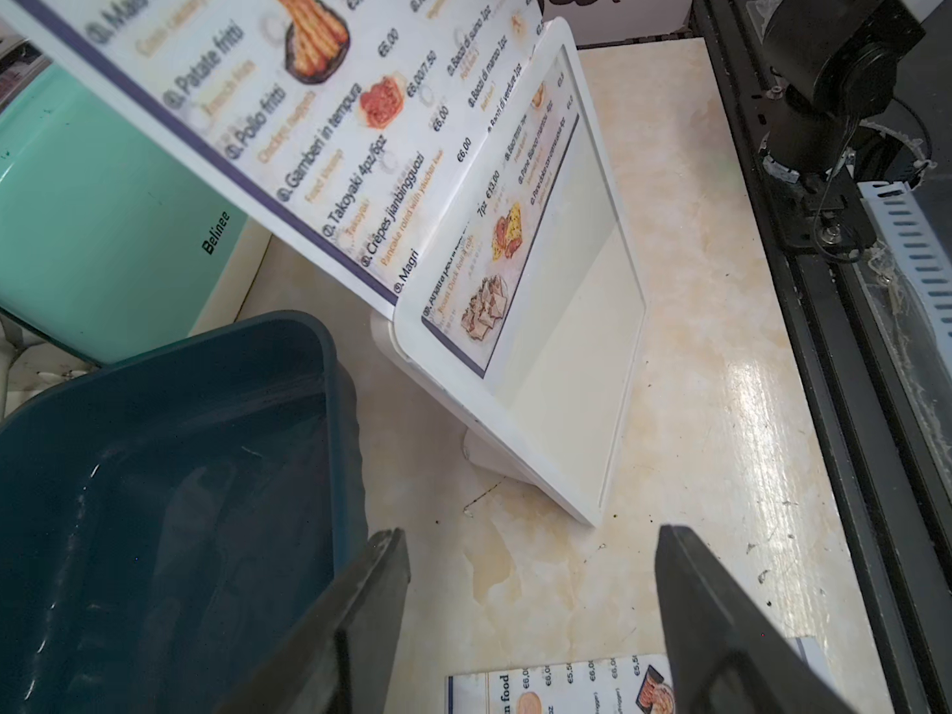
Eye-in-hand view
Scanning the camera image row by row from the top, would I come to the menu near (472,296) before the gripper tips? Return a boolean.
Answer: True.
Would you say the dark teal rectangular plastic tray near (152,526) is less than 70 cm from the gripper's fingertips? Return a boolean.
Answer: True
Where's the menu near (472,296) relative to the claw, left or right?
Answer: Left.
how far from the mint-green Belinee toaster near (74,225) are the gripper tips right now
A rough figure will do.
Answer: 37 cm.
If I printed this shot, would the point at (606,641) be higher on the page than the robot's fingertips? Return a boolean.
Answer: False.
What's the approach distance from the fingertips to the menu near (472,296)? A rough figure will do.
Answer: 8 cm.
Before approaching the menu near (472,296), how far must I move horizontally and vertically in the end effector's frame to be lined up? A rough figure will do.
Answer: 2 cm left; 2 cm up.
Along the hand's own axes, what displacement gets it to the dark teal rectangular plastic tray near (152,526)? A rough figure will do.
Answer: 27 cm left; 19 cm down; 16 cm forward.
